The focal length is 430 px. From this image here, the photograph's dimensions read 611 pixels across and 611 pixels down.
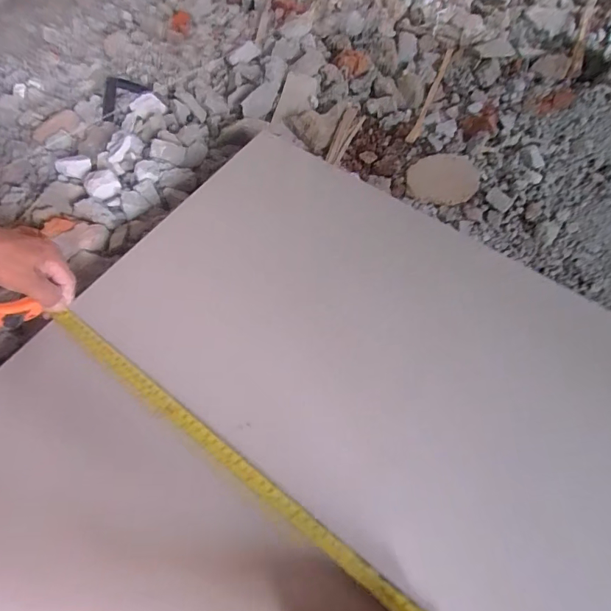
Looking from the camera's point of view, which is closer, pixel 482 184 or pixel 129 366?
pixel 129 366

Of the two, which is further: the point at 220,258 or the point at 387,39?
the point at 387,39

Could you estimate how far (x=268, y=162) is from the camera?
1.820 ft

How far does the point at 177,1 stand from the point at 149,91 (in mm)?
268

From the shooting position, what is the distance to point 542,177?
613 mm

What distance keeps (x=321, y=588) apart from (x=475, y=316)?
31.4cm

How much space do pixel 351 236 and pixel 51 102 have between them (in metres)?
0.588

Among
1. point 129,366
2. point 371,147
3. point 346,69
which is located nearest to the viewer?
point 129,366

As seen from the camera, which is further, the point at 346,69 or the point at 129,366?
the point at 346,69

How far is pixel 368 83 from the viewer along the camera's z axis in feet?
2.396

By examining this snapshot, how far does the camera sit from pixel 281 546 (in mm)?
369

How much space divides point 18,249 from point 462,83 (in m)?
0.707

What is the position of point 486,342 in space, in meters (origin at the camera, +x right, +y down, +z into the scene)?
(0.203, 0.042, 0.477)

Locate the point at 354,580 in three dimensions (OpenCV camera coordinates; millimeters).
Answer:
(41, 228, 353)

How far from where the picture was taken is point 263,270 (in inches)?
20.98

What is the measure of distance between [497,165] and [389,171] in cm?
15.8

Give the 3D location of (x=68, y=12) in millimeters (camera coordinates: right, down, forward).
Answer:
(-452, -559, 815)

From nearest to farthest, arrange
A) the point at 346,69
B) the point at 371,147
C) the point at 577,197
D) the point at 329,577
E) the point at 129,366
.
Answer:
the point at 329,577 → the point at 129,366 → the point at 577,197 → the point at 371,147 → the point at 346,69

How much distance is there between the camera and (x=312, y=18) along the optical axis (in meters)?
0.799

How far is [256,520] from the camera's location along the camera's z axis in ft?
1.246

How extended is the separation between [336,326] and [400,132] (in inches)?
14.04

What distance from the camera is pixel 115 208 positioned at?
61.2cm

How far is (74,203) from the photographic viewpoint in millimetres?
604
